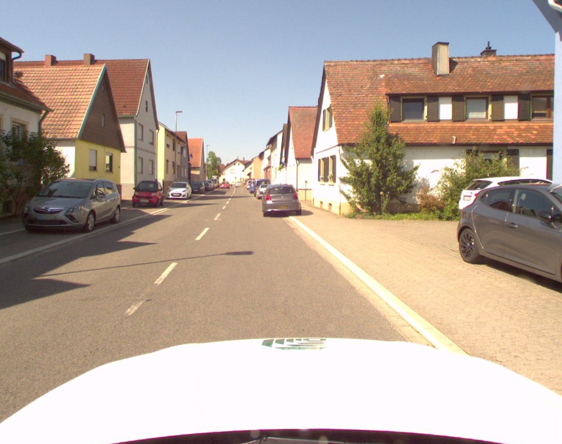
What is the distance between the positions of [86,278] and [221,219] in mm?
9358

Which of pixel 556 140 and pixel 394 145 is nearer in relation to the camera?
pixel 556 140

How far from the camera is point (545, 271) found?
526 centimetres

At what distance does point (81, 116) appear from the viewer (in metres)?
21.2

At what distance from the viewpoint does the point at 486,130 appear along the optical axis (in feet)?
54.3

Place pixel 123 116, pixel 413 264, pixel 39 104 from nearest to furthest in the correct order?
pixel 413 264 → pixel 39 104 → pixel 123 116

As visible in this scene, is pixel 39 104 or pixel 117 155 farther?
pixel 117 155

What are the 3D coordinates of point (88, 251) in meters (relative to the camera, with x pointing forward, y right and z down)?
(9.08, -4.29, 0.63)

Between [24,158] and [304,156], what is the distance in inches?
775

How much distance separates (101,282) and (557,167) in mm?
9715

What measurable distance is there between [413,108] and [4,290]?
1679cm

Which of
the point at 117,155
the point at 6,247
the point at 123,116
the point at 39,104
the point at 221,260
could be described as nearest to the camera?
the point at 221,260

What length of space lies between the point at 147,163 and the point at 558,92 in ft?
107

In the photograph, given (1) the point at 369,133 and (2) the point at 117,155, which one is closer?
(1) the point at 369,133

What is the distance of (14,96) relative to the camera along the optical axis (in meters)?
14.4

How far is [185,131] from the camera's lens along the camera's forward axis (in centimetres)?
5988

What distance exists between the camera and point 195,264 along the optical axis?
745cm

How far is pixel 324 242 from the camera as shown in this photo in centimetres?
941

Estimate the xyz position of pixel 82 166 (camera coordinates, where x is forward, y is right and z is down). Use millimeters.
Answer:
(21618, -10782, -3011)

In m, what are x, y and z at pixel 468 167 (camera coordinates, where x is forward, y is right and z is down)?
(14.89, 7.17, -2.05)

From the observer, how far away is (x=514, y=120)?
657 inches

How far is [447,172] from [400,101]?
3795 millimetres

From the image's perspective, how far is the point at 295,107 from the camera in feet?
110
